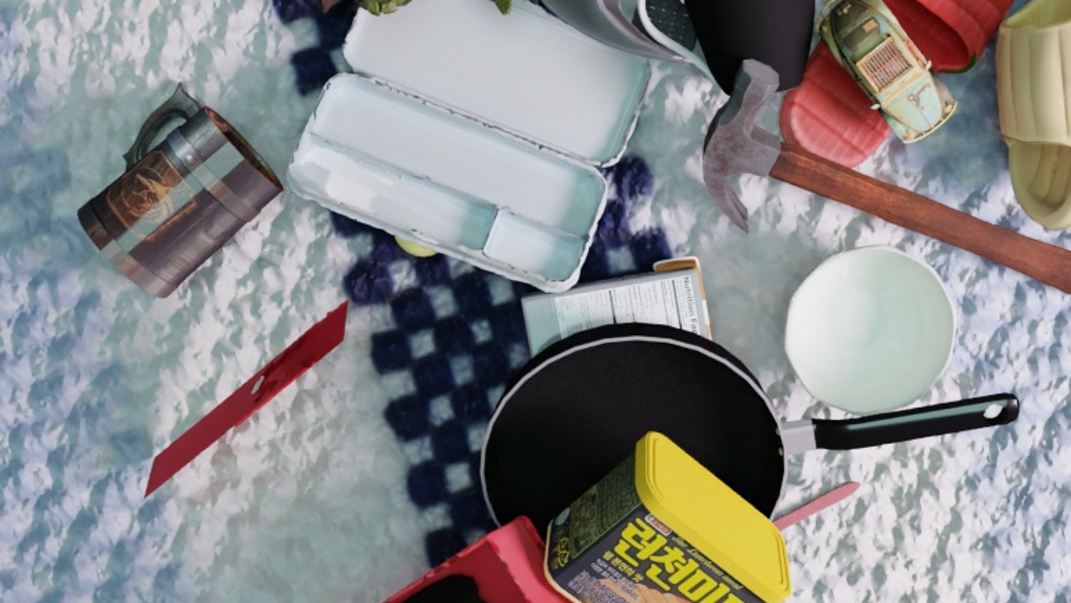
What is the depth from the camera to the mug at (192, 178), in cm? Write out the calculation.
Edge pixels: (236, 129), (107, 259)
True size across the view ≈ 12.3 cm
Size in the image = sqrt((236 - 107)^2 + (259 - 129)^2) = 183 px
Focal length ≈ 1270 px
Depth = focal length * true size / size in the image = 1270 * 12.3 / 183 = 85.4 cm
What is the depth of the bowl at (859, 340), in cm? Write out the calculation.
Edge pixels: (784, 329), (956, 329)
True size across the view ≈ 11.9 cm
Size in the image = 956 - 784 = 172 px
Depth = focal length * true size / size in the image = 1270 * 11.9 / 172 = 87.9 cm
